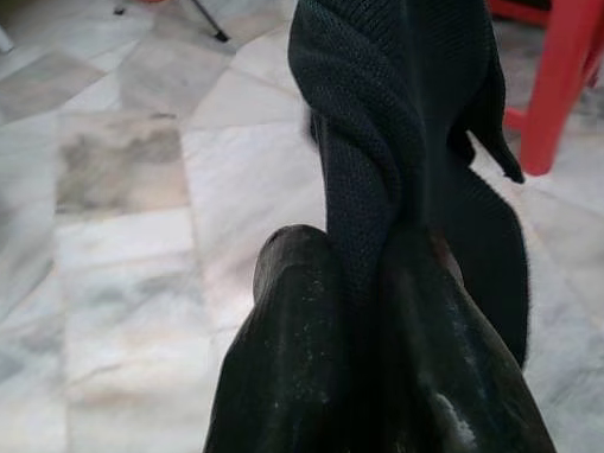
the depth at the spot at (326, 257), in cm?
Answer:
~7.5cm
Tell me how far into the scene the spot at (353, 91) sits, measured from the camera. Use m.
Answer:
~0.084m
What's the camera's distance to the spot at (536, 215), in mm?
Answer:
~868mm
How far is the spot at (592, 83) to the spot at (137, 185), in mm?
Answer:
~1016mm
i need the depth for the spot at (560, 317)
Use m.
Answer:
~0.765m
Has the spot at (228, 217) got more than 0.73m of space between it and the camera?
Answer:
Yes
